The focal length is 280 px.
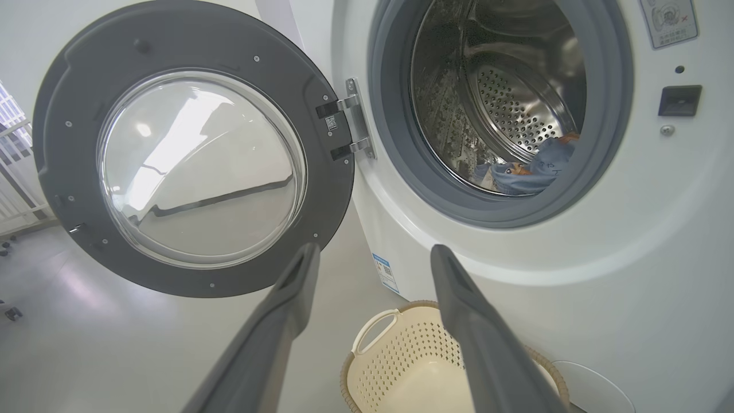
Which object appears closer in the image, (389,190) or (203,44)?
(203,44)

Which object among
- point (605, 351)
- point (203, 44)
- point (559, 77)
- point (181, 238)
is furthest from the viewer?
point (559, 77)

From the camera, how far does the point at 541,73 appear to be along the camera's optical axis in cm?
56.7

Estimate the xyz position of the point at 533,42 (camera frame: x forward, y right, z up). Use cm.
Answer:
(55.2, 34.0, 38.1)

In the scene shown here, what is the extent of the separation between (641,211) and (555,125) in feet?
1.380

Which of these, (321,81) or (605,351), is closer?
(605,351)

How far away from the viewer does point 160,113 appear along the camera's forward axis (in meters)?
0.379

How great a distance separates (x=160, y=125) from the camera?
15.07 inches

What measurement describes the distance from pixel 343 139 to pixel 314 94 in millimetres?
86

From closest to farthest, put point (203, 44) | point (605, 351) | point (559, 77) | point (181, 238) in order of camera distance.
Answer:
point (605, 351) → point (203, 44) → point (181, 238) → point (559, 77)

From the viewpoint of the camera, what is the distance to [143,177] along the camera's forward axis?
1.279 ft

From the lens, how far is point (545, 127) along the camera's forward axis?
60.5 centimetres

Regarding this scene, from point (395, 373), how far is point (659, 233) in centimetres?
46.9

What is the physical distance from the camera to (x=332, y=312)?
30.84 inches

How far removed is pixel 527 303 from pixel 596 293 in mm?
98

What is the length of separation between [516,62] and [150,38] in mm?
667

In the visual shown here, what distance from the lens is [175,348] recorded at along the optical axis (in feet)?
2.605

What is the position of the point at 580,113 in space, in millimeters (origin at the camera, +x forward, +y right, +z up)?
(529, 417, 226)

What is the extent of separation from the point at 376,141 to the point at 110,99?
0.390m

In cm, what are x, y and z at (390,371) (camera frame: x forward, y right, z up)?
(54.5, 5.0, -27.6)

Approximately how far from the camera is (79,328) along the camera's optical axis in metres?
0.942

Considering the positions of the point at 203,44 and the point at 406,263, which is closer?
the point at 203,44

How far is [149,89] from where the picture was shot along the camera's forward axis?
0.371m
